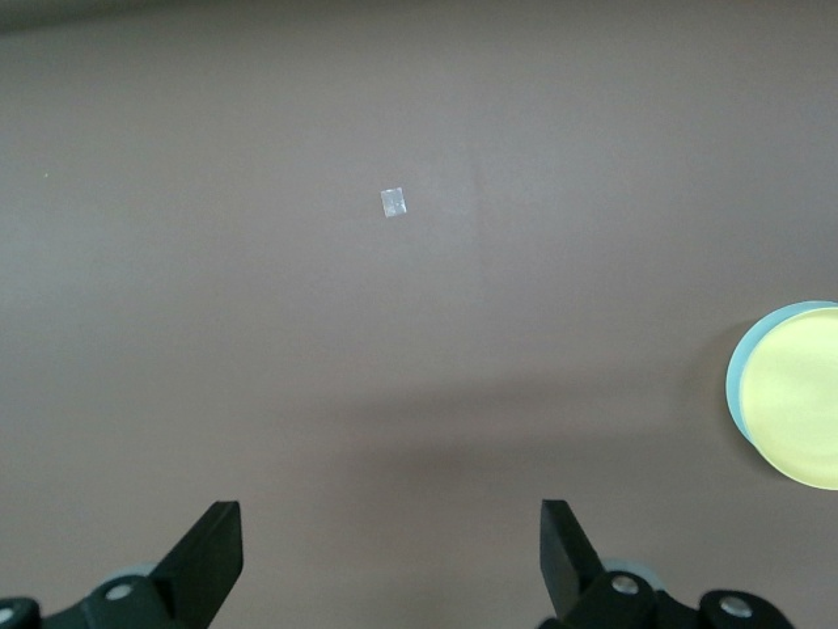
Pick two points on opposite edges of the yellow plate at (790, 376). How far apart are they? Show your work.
Actual size ≈ 17.0 cm
Edges: (788, 319), (788, 476)
Size in pixels = 476 − 319 = 157 px
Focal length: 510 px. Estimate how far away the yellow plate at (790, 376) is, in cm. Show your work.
Distance = focal length × actual size ÷ size in pixels = 510 × 17.0 ÷ 157 = 55.2 cm
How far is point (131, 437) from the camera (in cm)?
61.4
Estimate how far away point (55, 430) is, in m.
0.621
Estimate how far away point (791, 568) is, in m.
0.568
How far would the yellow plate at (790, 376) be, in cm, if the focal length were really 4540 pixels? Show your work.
Distance = focal length × actual size ÷ size in pixels = 4540 × 17.0 ÷ 157 = 491.6 cm
